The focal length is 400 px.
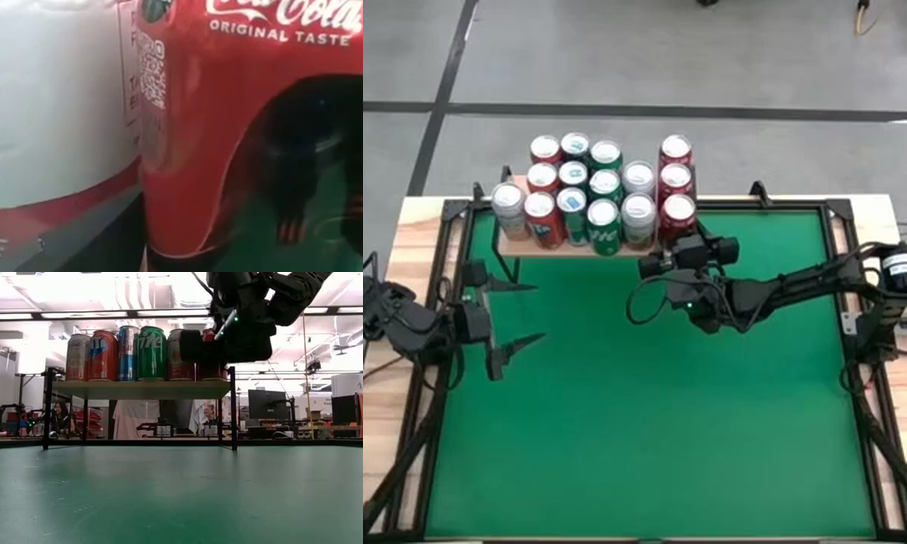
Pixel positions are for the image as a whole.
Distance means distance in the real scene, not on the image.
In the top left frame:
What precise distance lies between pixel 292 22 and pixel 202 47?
1.5 centimetres

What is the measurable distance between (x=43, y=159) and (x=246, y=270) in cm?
5.2

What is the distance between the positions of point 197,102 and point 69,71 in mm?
37

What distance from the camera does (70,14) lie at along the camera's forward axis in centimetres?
9.0

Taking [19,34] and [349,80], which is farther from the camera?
[19,34]

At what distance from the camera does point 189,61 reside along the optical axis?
2.69 inches

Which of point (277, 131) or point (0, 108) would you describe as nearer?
point (277, 131)

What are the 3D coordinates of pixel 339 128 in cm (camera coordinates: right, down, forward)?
(2.7, -0.1, 6.6)

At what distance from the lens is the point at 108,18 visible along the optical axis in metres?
0.10

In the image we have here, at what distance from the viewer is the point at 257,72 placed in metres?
0.06

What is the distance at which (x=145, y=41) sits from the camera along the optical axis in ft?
0.25

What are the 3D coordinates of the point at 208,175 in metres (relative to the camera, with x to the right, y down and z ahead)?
(0.005, 0.007, 0.076)

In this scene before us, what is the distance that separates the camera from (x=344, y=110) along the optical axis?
0.211 feet

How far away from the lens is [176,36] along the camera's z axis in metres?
0.07

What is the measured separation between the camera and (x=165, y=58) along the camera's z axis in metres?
0.07

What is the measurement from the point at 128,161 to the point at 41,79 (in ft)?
0.11
